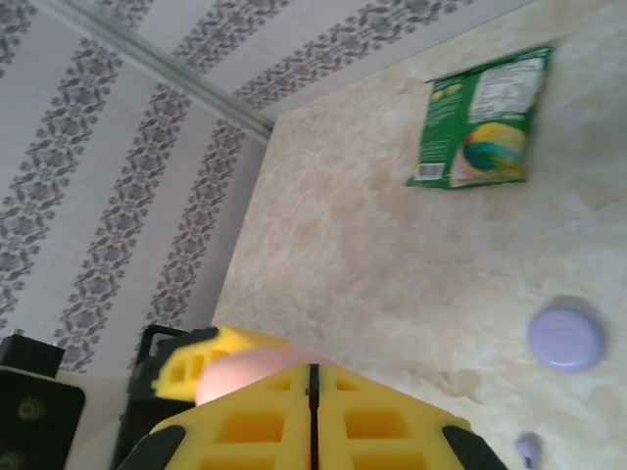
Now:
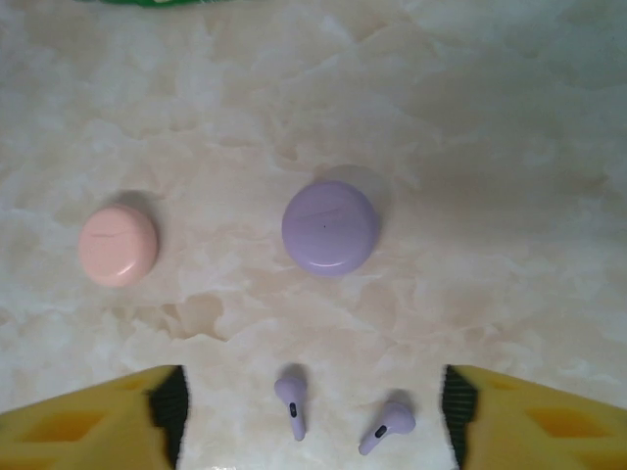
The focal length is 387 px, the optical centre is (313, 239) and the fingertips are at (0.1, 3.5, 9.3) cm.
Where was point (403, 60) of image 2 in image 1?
out of view
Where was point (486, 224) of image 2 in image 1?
out of view
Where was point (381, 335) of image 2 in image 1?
[607, 427]
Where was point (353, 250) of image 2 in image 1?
[583, 357]
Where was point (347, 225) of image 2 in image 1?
[579, 340]
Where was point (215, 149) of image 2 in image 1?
[484, 277]
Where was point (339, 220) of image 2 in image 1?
[573, 336]
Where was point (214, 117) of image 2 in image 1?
[484, 256]
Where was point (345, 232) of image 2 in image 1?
[575, 344]
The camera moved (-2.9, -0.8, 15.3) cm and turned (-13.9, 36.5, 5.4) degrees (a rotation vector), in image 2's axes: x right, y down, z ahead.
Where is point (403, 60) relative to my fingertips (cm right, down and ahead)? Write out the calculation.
In image 1: out of view, so can't triangulate
Estimated depth ≈ 20.9 cm
Right of the camera = (x - centre x) × depth / focal length = (403 - 313) × 20.9 / 387 = 4.9 cm
Down from the camera = (y - centre y) × depth / focal length = (60 - 239) × 20.9 / 387 = -9.7 cm
Offset = (right, down, depth) - fingertips = (4.9, -9.7, 20.9) - (0.1, 3.5, 9.3) = (4.8, -13.2, 11.6) cm
Between the fingers? no
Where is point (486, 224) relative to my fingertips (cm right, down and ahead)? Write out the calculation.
In image 1: out of view, so can't triangulate
Estimated depth ≈ 19.1 cm
Right of the camera = (x - centre x) × depth / focal length = (486 - 313) × 19.1 / 387 = 8.5 cm
Down from the camera = (y - centre y) × depth / focal length = (224 - 239) × 19.1 / 387 = -0.7 cm
Offset = (right, down, depth) - fingertips = (8.5, -0.7, 19.1) - (0.1, 3.5, 9.3) = (8.4, -4.2, 9.8) cm
Between the fingers? no
